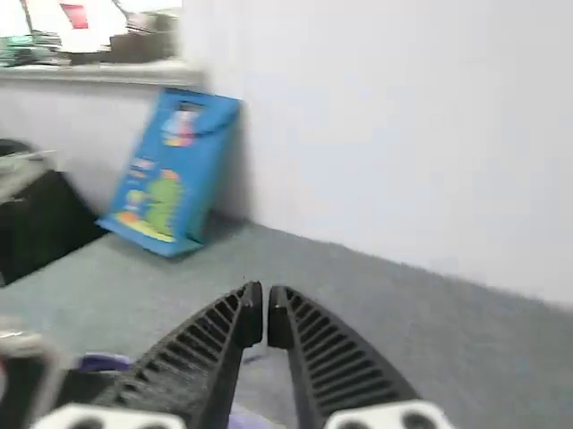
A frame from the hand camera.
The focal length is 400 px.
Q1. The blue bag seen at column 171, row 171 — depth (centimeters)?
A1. Close to 63.5 cm.

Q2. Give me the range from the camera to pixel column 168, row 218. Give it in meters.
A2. 0.612 m from the camera.

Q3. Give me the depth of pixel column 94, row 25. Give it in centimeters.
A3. 89.8 cm.

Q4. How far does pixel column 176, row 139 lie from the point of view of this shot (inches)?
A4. Approximately 25.4 in.

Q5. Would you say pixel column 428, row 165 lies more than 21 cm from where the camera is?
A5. Yes

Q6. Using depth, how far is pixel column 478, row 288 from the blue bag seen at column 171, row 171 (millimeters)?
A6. ~468 mm

